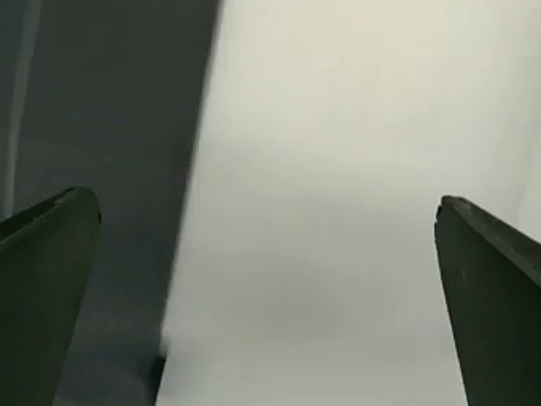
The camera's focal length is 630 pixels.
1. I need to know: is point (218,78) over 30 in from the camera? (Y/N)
N
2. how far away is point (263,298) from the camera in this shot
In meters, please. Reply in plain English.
Seen from the camera, point (263,298) lies at a depth of 0.474 m.
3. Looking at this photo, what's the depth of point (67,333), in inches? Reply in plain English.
Point (67,333) appears at a camera distance of 5.5 in.
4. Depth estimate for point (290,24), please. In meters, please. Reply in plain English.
The depth of point (290,24) is 0.479 m.
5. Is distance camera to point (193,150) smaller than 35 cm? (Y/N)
N
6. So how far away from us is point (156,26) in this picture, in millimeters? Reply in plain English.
The distance from the camera to point (156,26) is 451 mm.
